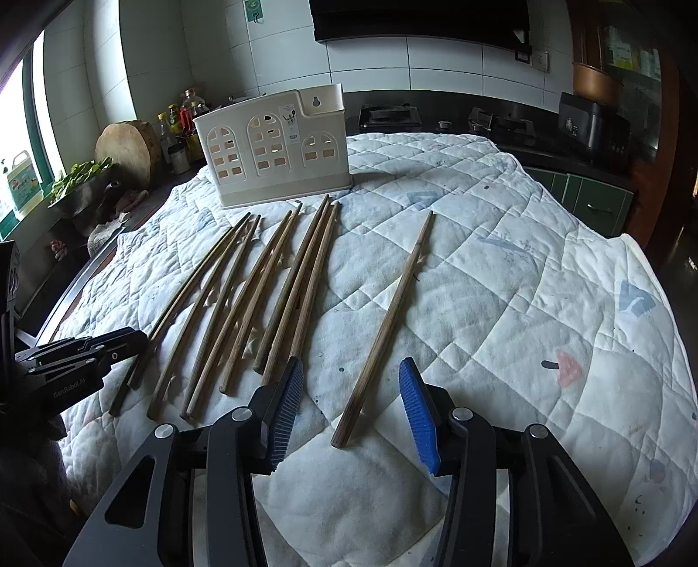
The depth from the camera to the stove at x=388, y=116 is 73.6 centimetres.
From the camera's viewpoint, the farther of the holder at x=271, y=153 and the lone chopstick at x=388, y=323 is the holder.
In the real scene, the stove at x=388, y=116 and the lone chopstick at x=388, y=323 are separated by 84.2 centimetres, point to point.
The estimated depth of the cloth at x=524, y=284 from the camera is 18.6 centimetres.
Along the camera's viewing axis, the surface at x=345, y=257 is 23.0 centimetres out.
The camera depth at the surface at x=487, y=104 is 82.6 centimetres.
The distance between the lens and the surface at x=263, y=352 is 16.5 centimetres.
